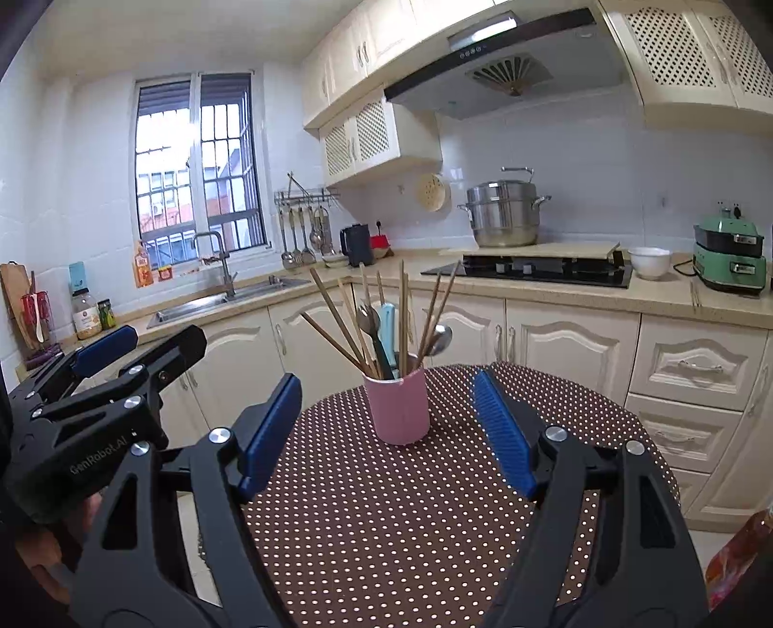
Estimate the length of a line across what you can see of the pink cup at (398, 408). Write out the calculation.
True size: about 7.8 cm
Edge pixels: (370, 413), (428, 404)
Size in the image = sqrt((428 - 370)^2 + (413 - 404)^2) = 59 px
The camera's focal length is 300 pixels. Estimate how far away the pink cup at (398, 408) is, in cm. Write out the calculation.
Distance from the camera = focal length * true size / size in the image = 300 * 7.8 / 59 = 39.7 cm
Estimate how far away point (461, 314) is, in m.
0.997
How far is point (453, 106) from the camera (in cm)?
120.1
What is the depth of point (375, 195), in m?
2.014
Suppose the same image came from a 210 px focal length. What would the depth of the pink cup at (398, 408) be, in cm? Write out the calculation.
Distance from the camera = focal length * true size / size in the image = 210 * 7.8 / 59 = 27.8 cm
